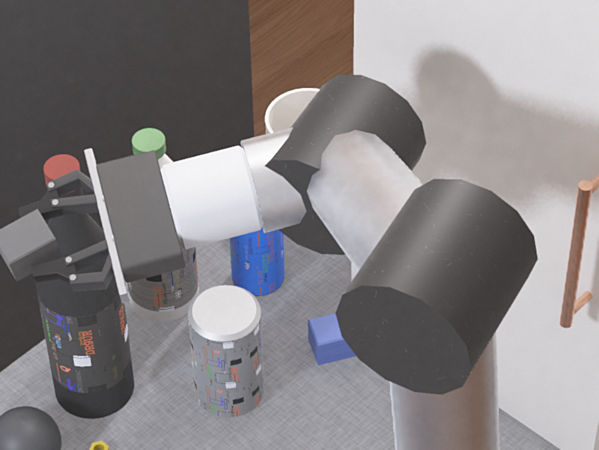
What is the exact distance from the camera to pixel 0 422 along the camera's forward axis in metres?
1.725

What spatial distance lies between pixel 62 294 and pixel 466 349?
57.6 centimetres

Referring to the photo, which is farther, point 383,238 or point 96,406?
point 96,406

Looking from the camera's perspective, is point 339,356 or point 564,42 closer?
point 564,42

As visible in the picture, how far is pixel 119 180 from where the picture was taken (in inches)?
57.38

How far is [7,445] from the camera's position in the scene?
1.712 meters

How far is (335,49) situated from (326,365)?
1.644 m

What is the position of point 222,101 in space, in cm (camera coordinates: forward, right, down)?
(254.3, -10.3, -16.4)

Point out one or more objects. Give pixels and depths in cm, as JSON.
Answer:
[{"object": "bottle", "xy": [84, 321], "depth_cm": 169.6}, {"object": "can", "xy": [227, 350], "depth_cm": 172.2}]

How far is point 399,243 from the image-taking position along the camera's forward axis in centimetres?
121.1

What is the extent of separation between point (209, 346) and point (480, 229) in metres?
0.554

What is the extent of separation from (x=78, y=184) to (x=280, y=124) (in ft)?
1.746

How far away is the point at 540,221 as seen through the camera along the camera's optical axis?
1588 mm

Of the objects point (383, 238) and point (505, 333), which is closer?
point (383, 238)

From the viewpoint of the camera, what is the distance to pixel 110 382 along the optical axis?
1.772 m

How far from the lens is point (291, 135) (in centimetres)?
144.2

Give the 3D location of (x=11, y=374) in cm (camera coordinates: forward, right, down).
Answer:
(183.9, -27.6, 14.3)

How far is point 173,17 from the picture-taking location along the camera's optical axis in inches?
93.05
